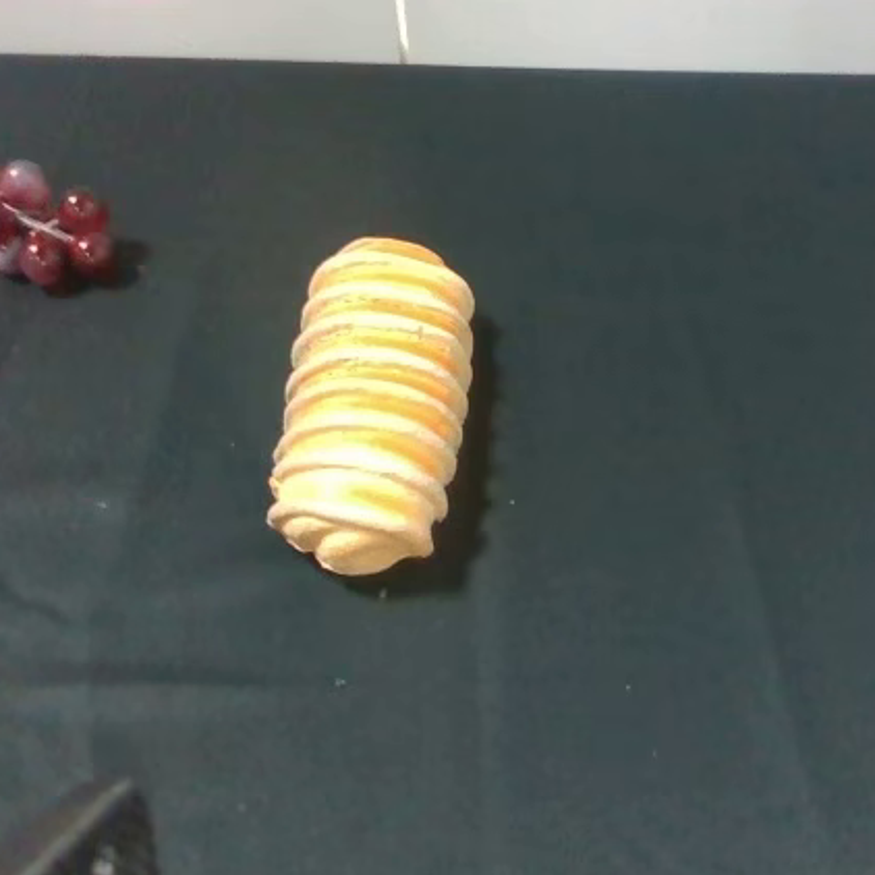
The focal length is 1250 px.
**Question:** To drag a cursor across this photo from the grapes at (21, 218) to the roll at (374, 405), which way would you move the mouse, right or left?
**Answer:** right

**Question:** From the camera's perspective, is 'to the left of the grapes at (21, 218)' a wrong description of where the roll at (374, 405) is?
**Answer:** yes

